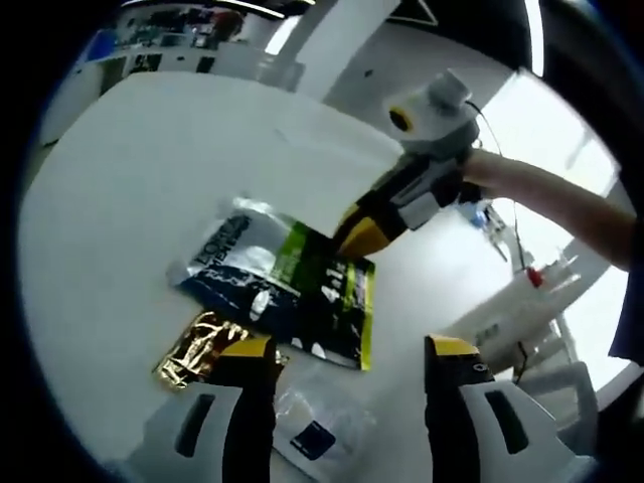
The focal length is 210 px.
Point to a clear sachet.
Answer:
[315, 424]

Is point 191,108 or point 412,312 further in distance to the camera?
point 191,108

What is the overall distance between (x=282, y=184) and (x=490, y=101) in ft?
8.954

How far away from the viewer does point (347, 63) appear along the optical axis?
1.918 meters

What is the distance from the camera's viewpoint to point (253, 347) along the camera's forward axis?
0.087m

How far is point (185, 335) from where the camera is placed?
9.1cm

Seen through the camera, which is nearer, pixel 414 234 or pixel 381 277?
pixel 381 277

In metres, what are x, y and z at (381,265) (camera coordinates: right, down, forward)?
(0.045, 0.020, 0.239)

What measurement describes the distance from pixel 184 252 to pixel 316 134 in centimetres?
42.3

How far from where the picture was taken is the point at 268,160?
10.21 inches

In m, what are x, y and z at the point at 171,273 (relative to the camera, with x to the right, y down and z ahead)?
(-0.114, 0.017, 0.108)

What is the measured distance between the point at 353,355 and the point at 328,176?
0.852ft

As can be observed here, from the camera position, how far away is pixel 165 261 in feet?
0.358

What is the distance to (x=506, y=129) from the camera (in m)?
1.546

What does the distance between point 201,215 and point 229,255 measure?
0.047 m

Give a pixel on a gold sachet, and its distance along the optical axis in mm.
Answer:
(197,348), 91 mm

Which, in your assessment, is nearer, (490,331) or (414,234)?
(490,331)

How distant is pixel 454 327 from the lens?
8.84 inches

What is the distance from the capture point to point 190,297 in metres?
0.108
